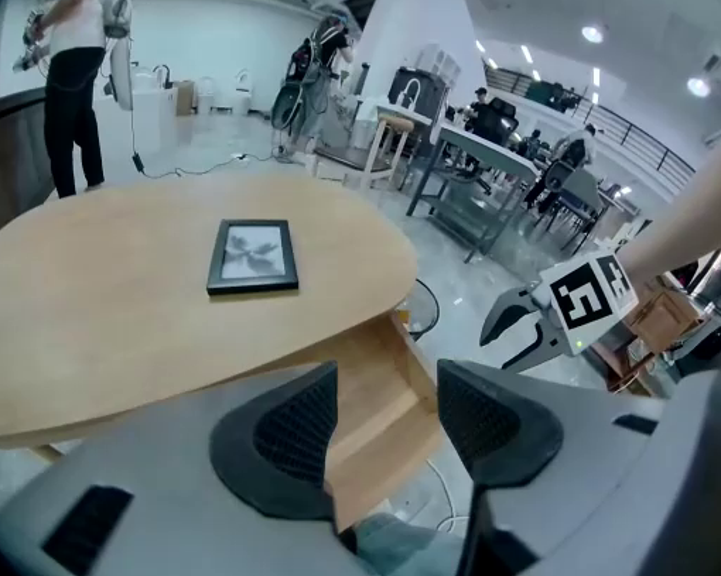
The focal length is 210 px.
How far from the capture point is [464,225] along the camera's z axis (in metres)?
1.477

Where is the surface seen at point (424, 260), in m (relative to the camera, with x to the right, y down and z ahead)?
(0.404, -0.171, 1.285)

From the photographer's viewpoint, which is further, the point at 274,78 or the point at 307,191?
the point at 274,78

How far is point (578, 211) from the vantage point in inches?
53.51

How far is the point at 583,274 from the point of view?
0.130m

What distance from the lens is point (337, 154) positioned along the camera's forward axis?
0.964 meters

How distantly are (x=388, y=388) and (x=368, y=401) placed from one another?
4.1 centimetres

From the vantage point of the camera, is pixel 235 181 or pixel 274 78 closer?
pixel 235 181

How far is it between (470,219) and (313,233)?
65.68 inches

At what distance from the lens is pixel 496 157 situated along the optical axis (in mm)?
991

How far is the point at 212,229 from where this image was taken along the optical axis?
0.313 m

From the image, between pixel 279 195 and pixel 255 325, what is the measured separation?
33.1cm

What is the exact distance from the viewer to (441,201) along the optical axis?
68.54 inches

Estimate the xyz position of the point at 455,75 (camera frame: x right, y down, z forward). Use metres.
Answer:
(1.683, -3.967, 2.545)

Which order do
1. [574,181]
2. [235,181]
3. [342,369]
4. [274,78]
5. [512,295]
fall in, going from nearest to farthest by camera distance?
[512,295] → [342,369] → [235,181] → [574,181] → [274,78]

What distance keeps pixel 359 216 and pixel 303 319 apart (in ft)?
0.988

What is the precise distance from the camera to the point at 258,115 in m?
3.679

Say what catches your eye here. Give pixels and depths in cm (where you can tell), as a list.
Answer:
- person (71, 57)
- drawer (376, 384): 34.0 cm
